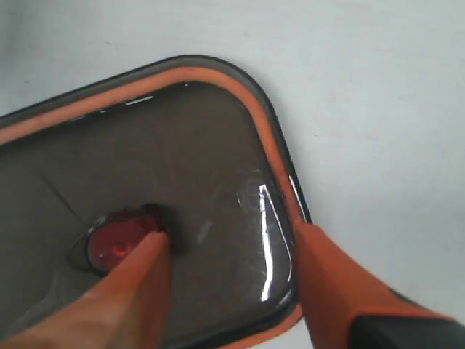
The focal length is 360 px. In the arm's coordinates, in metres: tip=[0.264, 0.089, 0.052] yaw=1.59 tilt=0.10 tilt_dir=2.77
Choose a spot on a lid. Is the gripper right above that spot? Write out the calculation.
Lid: at (197, 145)
Spot straight below the gripper: (228, 192)
Offset right in the picture ≈ -0.016 m
Offset up in the picture ≈ 0.024 m
Picture right, in the arm's axes = (cos(yaw), sin(yaw)) = (cos(1.59), sin(1.59)) = (-0.019, 1.000)
Picture up, in the arm's axes = (-sin(yaw), cos(yaw)) = (-1.000, -0.019)
Move = offset right × picture right + offset up × picture up = -0.016 × (-0.019, 1.000) + 0.024 × (-1.000, -0.019) = (-0.024, -0.016) m
New position = tip + move = (0.264, 0.089) + (-0.024, -0.016) = (0.240, 0.073) m
Distance to move = √((-0.024)² + (-0.016)²) = 0.029 m
Lined up (within 0.02 m)? 0.029 ≥ 0.02, so no
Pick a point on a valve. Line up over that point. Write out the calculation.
Valve: at (115, 243)
Spot straight below the gripper: (228, 192)
Offset right in the picture ≈ -0.053 m
Offset up in the picture ≈ -0.021 m
Picture right, in the arm's axes = (cos(yaw), sin(yaw)) = (cos(1.59), sin(1.59)) = (-0.019, 1.000)
Picture up, in the arm's axes = (-sin(yaw), cos(yaw)) = (-1.000, -0.019)
Move = offset right × picture right + offset up × picture up = -0.053 × (-0.019, 1.000) + (-0.021) × (-1.000, -0.019) = (0.022, -0.053) m
New position = tip + move = (0.264, 0.089) + (0.022, -0.053) = (0.286, 0.036) m
Distance to move = √(0.022² + (-0.053)²) = 0.057 m
Already lined up (within 0.02 m)? 0.057 ≥ 0.02, so no
